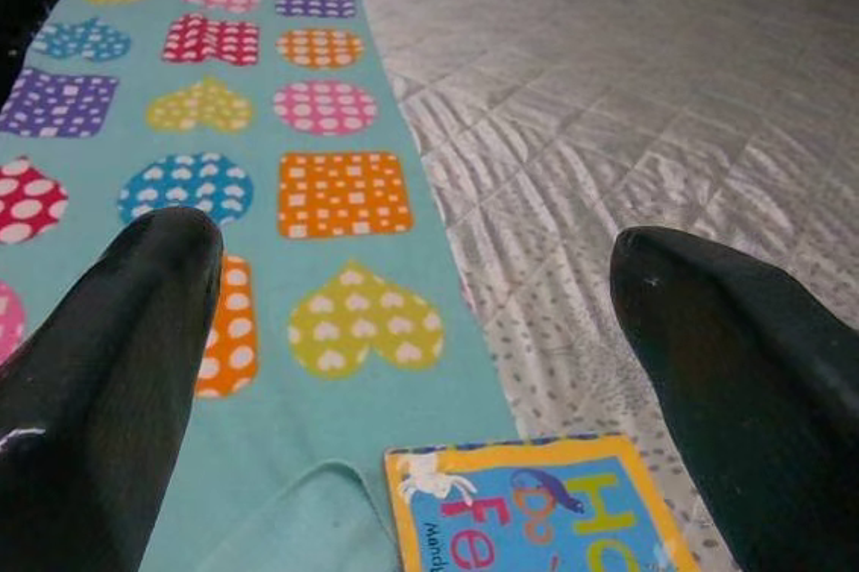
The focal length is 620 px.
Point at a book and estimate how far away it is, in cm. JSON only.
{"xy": [557, 504], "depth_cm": 40.1}
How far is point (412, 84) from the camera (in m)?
0.85
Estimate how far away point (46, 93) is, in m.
0.73
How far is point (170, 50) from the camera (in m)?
0.84
